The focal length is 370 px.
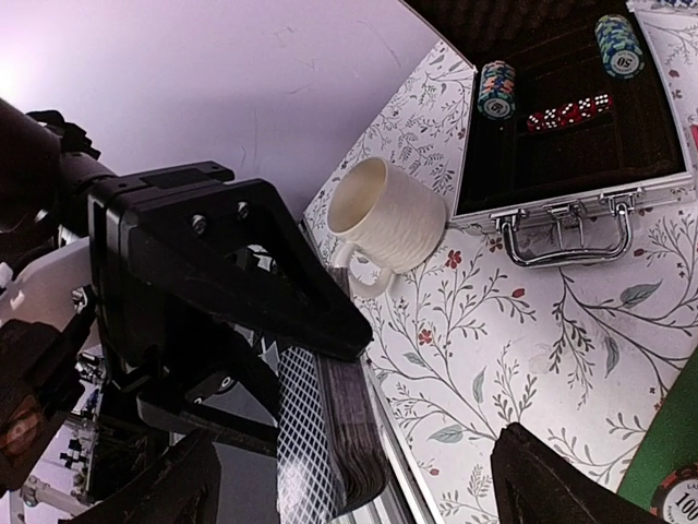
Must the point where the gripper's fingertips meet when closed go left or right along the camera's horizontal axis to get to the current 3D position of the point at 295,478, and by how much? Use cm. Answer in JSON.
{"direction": "left", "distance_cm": 1.9}

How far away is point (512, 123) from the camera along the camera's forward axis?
1.062 ft

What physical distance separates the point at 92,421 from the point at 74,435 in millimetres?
216

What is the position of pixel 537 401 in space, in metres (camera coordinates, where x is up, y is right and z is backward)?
(-0.097, 0.128, -0.222)

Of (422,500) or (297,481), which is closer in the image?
(297,481)

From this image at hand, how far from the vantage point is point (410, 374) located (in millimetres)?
320

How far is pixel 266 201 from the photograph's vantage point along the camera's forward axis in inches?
5.25

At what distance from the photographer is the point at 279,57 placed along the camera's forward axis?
0.561 m

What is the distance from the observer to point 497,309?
0.280m

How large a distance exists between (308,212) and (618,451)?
56.9 cm

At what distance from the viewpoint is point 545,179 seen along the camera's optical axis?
274 mm

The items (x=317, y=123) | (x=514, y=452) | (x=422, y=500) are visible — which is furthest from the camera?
(x=317, y=123)

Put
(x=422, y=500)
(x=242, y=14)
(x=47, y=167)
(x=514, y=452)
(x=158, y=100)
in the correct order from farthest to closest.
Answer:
(x=158, y=100) → (x=242, y=14) → (x=422, y=500) → (x=47, y=167) → (x=514, y=452)

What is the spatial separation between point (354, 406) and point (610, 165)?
0.259 meters

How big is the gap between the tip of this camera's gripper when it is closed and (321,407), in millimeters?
16

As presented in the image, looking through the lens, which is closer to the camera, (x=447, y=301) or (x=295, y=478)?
(x=295, y=478)

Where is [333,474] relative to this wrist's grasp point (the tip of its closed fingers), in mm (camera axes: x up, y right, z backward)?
(-4, -6, 6)

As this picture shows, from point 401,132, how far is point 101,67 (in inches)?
20.19

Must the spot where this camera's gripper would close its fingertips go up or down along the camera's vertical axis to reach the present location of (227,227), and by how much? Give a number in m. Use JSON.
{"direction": "up", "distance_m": 0.063}

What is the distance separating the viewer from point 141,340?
126mm

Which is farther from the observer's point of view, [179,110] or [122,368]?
[179,110]

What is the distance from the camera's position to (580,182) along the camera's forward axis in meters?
0.221

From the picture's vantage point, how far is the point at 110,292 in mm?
113

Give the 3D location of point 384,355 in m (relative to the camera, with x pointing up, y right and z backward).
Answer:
(-0.094, 0.033, -0.357)

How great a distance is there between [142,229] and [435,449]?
0.266m

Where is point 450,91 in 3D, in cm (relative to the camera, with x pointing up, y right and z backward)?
(23.0, 13.7, -46.0)
